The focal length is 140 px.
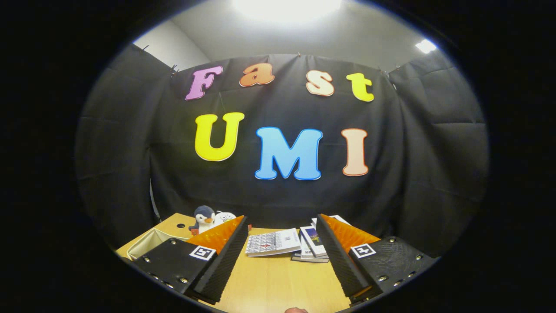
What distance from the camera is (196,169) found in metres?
0.773

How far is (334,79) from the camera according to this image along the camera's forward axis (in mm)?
729

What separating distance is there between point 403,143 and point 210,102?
131.8 centimetres

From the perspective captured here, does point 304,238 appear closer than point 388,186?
Yes

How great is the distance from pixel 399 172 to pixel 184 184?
1416mm

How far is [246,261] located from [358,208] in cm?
70.2

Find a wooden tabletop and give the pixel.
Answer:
[278,278]

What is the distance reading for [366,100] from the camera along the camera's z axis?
2.372 feet

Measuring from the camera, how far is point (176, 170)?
779 millimetres

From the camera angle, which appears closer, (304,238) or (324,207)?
(304,238)

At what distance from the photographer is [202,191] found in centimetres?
77.7

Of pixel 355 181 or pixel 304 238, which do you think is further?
pixel 355 181

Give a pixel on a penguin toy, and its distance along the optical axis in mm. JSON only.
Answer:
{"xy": [203, 219], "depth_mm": 518}

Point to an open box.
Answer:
(150, 244)

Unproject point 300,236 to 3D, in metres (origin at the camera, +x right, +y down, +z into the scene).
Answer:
(0.091, 0.413, 0.597)

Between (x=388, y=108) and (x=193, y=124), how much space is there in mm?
1313

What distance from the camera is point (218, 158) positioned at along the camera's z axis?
0.763m

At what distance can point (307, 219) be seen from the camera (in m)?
0.757

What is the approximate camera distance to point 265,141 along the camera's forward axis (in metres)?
0.749

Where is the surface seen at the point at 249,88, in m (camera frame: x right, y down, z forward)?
(-0.201, -0.514, 0.751)
